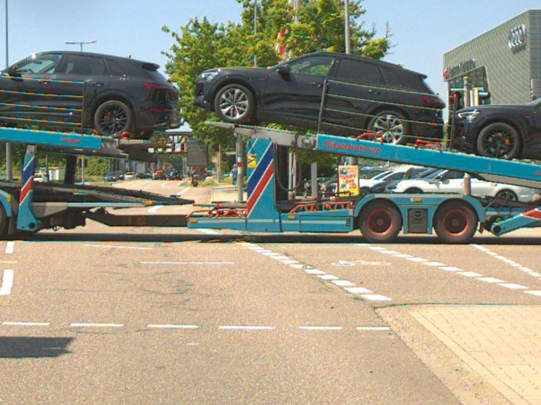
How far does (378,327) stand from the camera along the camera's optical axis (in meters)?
10.4

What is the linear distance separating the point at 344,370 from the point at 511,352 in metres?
1.48

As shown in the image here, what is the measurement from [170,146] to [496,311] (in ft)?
39.8

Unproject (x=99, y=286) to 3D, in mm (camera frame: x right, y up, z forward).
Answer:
(-2047, -958, 13476)

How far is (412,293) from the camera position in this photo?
12884 millimetres

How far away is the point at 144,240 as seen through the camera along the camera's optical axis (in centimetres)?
2168

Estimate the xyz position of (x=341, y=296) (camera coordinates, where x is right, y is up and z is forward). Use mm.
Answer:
(788, -993, 12577)

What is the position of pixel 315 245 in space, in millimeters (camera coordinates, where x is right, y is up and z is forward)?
(817, -750, 20473)

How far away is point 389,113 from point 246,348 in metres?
12.1

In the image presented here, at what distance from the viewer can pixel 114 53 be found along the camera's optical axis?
21922mm

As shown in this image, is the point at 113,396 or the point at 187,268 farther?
the point at 187,268

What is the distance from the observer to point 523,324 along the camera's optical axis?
10.4 meters

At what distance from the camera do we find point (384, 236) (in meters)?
22.5

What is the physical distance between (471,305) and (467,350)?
9.05 ft

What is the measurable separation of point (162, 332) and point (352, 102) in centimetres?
1156

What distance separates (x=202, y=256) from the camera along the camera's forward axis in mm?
17569

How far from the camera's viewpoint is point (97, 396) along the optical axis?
293 inches

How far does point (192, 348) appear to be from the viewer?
924cm

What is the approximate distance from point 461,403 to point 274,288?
618cm

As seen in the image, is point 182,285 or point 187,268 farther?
point 187,268

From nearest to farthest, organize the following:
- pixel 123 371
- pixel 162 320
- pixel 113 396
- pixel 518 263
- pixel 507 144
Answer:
1. pixel 113 396
2. pixel 123 371
3. pixel 162 320
4. pixel 518 263
5. pixel 507 144

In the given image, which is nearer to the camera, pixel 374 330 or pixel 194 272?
pixel 374 330

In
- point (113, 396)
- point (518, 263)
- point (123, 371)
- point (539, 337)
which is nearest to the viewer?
point (113, 396)
